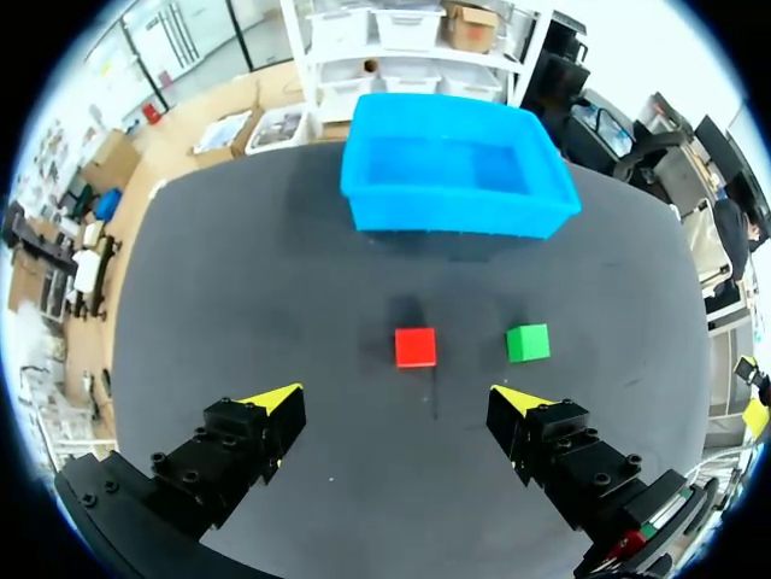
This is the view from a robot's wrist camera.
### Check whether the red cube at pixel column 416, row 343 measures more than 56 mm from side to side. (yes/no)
no

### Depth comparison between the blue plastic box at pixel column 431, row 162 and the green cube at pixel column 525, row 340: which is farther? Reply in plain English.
It's the blue plastic box.

